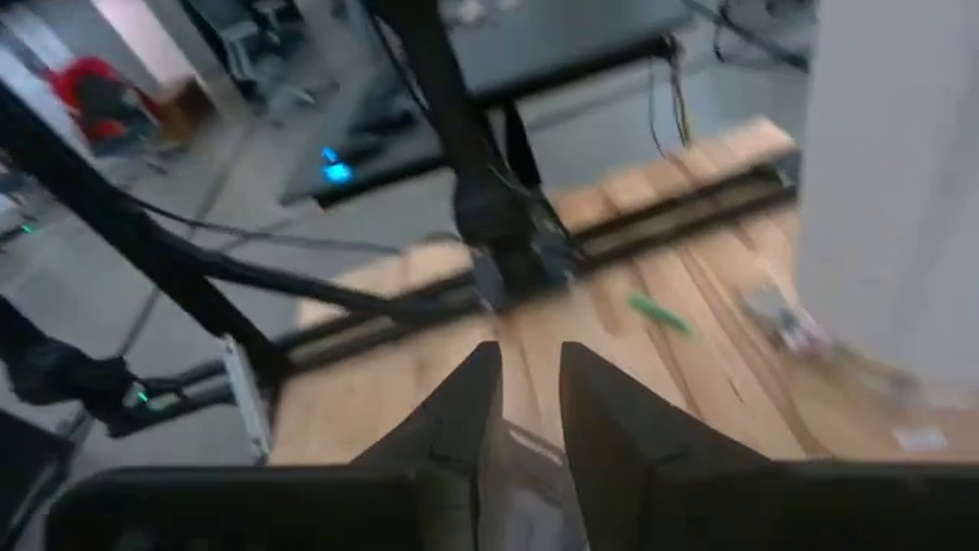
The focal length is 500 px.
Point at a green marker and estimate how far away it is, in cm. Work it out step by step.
Pixel: (661, 312)
Edges: (630, 295), (686, 333)
Size in pixels = sqrt((686 - 630)^2 + (333 - 295)^2) = 68 px
True size: about 7.6 cm
Distance = focal length * true size / size in pixels = 500 * 7.6 / 68 = 55.9 cm
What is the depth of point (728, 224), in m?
0.61
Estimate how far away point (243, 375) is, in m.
0.62
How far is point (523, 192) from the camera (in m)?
0.54
